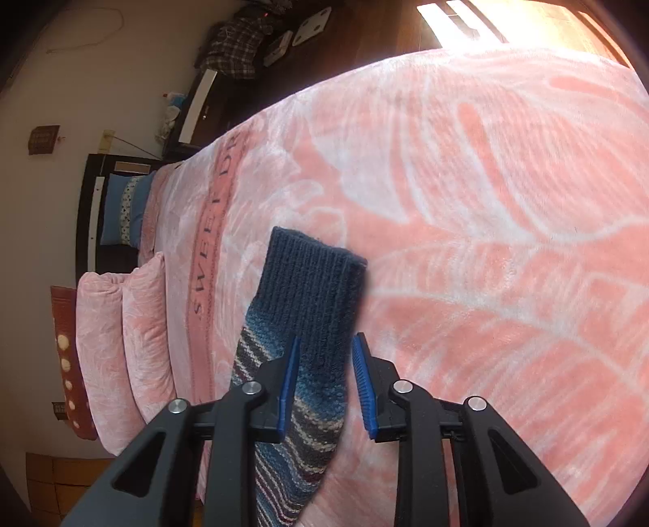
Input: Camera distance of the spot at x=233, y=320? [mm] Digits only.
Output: 239
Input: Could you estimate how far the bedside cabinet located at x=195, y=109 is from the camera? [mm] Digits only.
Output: 902
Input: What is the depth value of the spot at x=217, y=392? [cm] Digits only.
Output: 28.1
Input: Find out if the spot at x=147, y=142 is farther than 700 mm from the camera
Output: Yes
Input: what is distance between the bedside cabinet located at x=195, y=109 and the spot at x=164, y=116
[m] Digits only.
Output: 0.507
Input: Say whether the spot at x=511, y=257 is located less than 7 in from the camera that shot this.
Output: Yes
